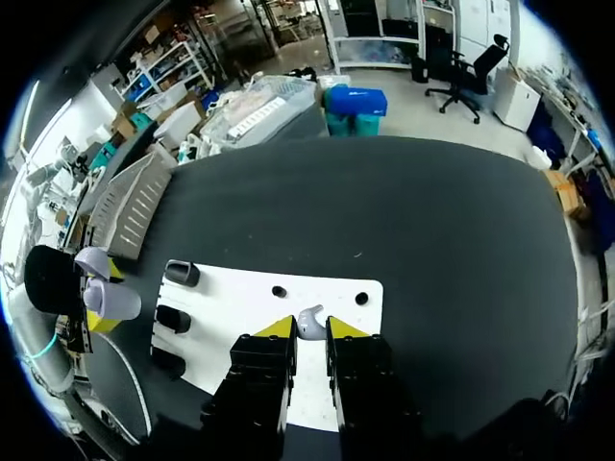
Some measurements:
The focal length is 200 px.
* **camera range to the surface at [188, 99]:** 181.3 cm
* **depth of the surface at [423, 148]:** 25.3 cm
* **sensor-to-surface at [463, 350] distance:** 14.1 cm
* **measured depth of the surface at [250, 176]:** 30.0 cm
